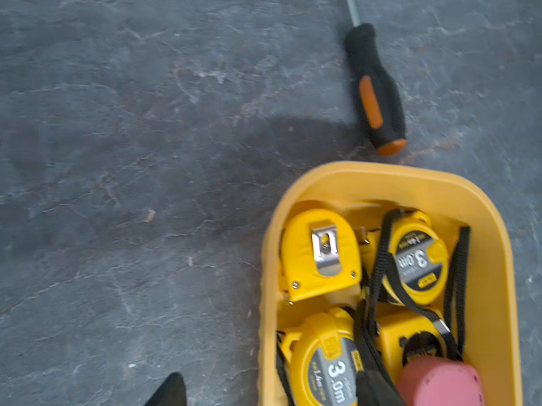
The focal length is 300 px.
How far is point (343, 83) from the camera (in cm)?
24.8
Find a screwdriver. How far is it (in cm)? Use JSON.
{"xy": [380, 112], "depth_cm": 22.2}
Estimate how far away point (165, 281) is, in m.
0.197
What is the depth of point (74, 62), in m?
0.197
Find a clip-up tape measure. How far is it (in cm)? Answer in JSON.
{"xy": [318, 347], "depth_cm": 18.7}
